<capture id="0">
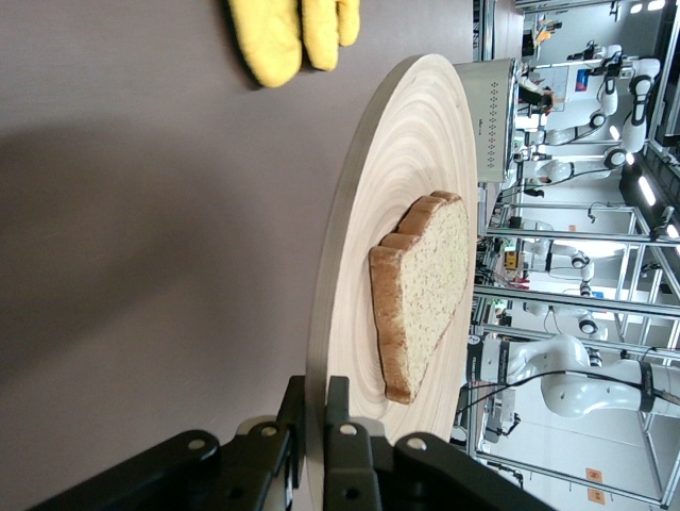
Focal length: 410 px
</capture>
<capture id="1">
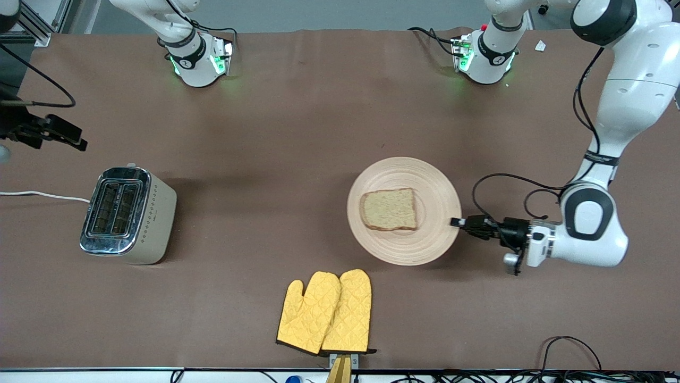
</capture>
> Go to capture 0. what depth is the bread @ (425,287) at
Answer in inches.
10.0
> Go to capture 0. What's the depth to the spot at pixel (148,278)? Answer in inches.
11.0
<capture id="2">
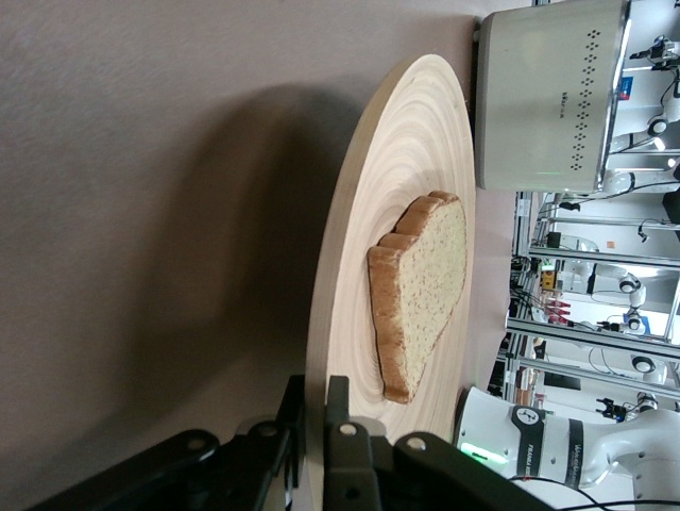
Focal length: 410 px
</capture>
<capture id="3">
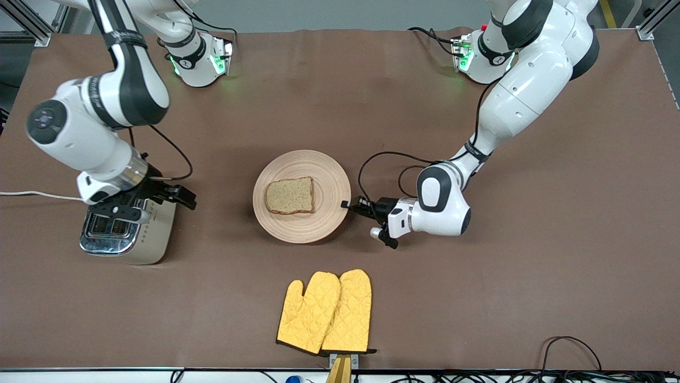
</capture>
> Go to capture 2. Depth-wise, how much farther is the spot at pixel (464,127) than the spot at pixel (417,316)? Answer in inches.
1.6
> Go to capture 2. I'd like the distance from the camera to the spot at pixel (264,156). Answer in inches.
8.2
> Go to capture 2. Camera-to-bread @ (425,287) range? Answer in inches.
10.0
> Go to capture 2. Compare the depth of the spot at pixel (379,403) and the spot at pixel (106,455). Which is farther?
spot at pixel (379,403)
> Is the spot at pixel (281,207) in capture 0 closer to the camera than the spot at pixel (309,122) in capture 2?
no
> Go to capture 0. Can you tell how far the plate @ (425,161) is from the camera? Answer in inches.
10.1
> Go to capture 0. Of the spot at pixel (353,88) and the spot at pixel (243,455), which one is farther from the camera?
spot at pixel (353,88)
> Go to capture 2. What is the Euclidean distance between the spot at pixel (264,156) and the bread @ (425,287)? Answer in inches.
4.8
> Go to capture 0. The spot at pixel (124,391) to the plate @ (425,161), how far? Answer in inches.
9.7
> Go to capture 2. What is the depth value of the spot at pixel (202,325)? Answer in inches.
7.2
